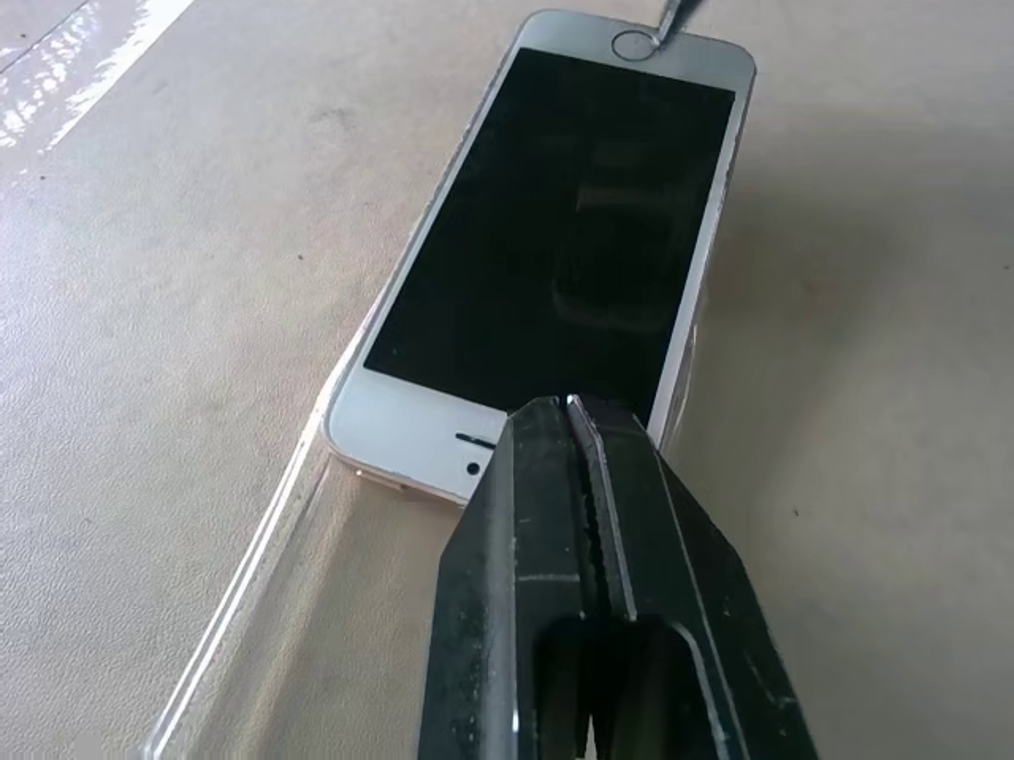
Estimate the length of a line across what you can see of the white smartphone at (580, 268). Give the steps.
Real size: about 5.8 cm
Edge pixels: (417, 228), (698, 298)
Size in the image = sqrt((698 - 417)^2 + (298 - 228)^2) = 290 px
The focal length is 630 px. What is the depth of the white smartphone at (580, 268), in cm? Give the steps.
Distance from the camera = focal length * real size / size in the image = 630 * 5.8 / 290 = 12.6 cm
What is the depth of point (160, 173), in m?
0.158
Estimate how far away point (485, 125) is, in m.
0.134
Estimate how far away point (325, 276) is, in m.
0.144
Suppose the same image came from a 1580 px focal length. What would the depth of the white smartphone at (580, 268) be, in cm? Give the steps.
Distance from the camera = focal length * real size / size in the image = 1580 * 5.8 / 290 = 31.6 cm
